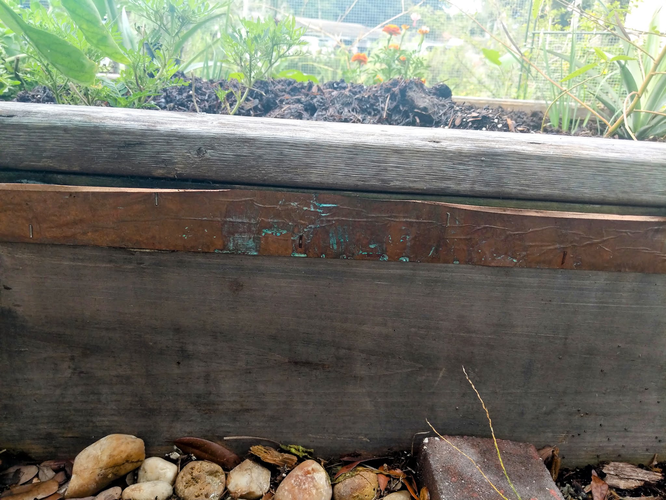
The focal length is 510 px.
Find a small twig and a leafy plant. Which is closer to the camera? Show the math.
Small twig: at (252, 438), depth ≈ 47.1 cm
Leafy plant: at (258, 52), depth ≈ 56.4 cm
Compare the depths: 47.1 < 56.4
Closer: small twig
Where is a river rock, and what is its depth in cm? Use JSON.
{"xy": [157, 470], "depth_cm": 45.2}
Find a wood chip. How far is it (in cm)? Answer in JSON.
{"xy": [273, 456], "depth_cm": 46.3}
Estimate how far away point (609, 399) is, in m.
0.465
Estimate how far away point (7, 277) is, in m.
0.425
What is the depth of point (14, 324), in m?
0.435
